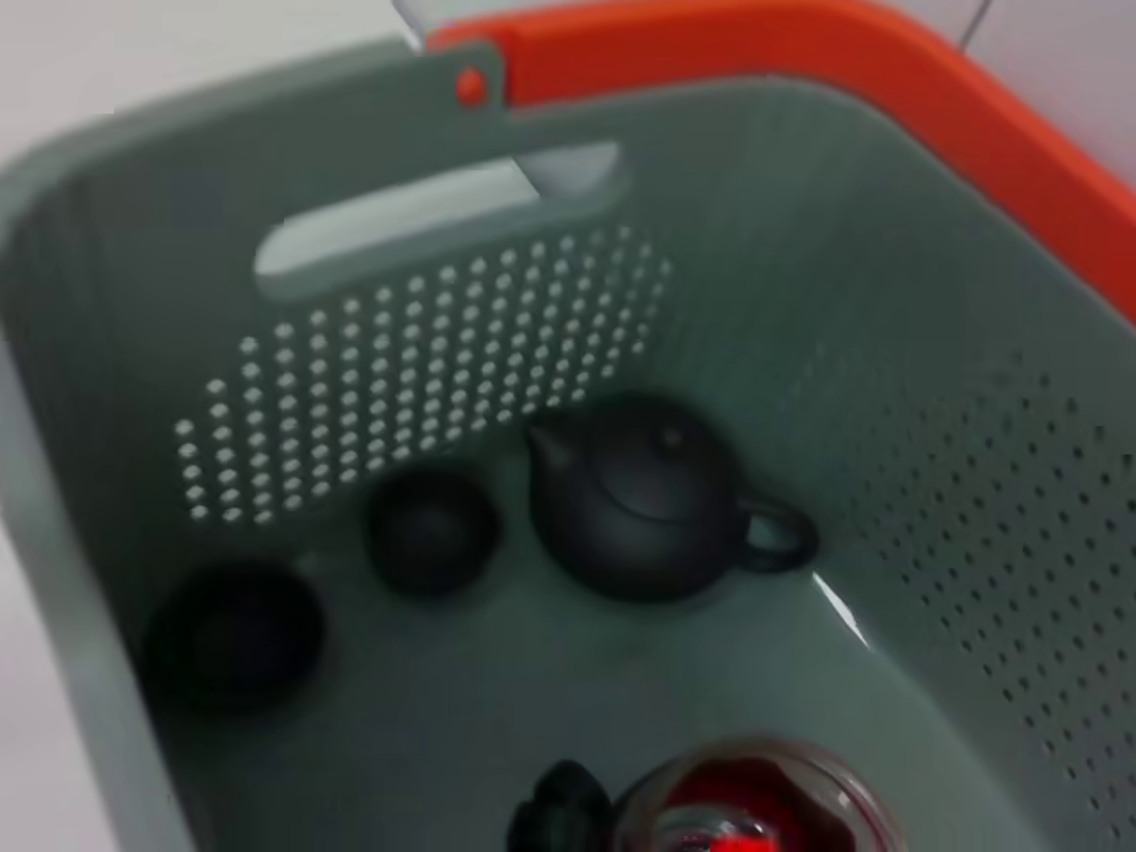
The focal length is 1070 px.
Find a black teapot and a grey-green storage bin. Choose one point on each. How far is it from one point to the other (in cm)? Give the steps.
Black teapot: pixel (645, 506), depth ~ 36.5 cm
Grey-green storage bin: pixel (838, 247), depth ~ 35.2 cm
Difference in the image plane ~ 10.6 cm
Depth difference = 36.5 - 35.2 = 1.3 cm
Distance = sqrt(difference in the image plane**2 + depth difference**2) = sqrt(10.6**2 + 1.3**2) = 10.7 cm
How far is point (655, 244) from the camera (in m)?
0.364
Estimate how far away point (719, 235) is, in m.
0.371
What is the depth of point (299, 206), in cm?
26.9
